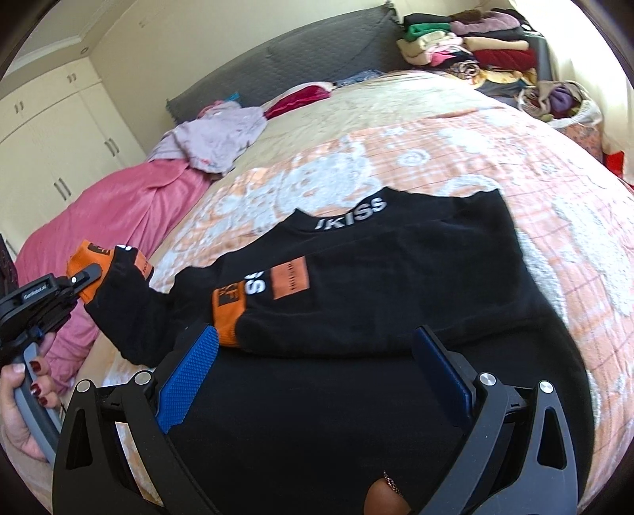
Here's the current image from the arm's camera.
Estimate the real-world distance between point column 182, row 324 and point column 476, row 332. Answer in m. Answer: 0.333
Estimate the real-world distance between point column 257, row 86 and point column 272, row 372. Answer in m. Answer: 2.087
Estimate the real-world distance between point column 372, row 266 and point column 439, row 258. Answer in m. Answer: 0.068
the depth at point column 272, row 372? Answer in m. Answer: 0.200
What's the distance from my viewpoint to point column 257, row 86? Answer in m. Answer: 1.577
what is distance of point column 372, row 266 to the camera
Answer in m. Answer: 0.240
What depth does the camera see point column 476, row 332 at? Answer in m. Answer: 0.148
